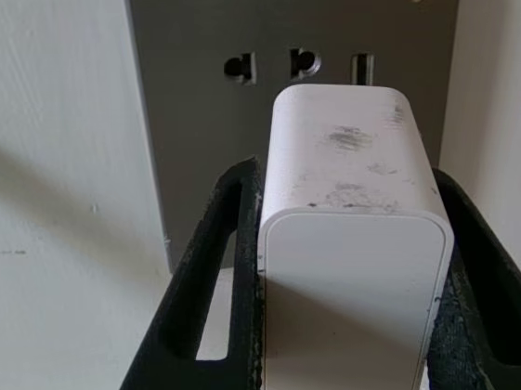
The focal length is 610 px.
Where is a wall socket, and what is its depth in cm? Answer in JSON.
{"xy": [234, 112], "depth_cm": 16.7}
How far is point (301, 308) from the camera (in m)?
0.100
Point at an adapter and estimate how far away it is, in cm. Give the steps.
Pixel: (353, 272)
Endpoints: (259, 266), (449, 266)
Size in pixels = 449 - 259 = 190 px
Physical size: about 3.0 cm
Depth = focal length * physical size / size in pixels = 610 * 3.0 / 190 = 9.6 cm
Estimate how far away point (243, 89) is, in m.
0.164
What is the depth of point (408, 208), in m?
0.092
